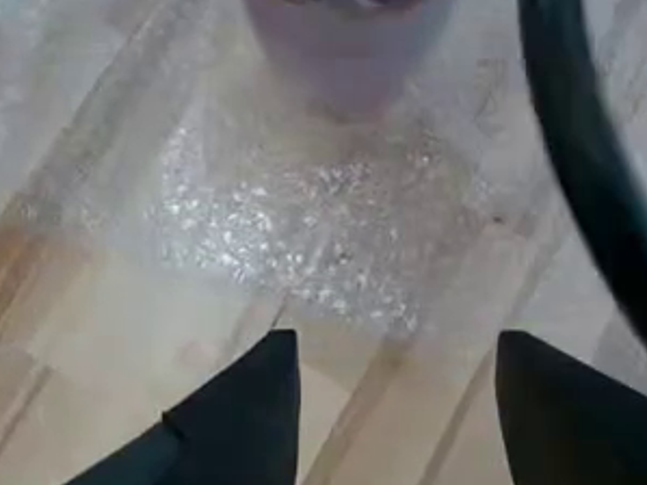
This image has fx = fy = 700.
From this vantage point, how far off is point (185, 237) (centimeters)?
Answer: 32.2 cm or so.
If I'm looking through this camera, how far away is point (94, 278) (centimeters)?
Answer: It's roughly 31.6 cm from the lens.
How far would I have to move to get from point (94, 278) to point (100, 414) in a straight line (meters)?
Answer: My estimate is 0.060 m.
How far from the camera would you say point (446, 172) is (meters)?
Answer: Around 0.334 m.
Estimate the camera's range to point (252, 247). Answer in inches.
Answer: Around 12.7 in.
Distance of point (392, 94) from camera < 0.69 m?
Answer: Yes.
